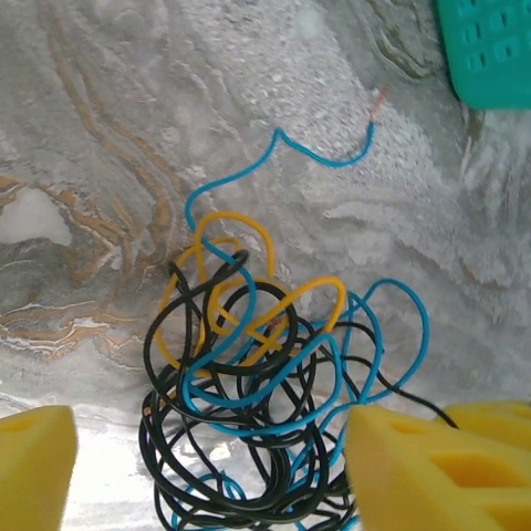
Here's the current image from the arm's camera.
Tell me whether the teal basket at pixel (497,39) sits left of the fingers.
No
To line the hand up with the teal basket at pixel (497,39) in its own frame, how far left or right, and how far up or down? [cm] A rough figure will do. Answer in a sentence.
To line the gripper up with the teal basket at pixel (497,39) in its own frame, it should move 11 cm to the right and 8 cm up.
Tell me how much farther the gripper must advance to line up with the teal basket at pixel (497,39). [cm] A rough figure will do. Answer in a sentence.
Depth-wise, along the approach, the teal basket at pixel (497,39) lies in front of the fingers by 11 cm.
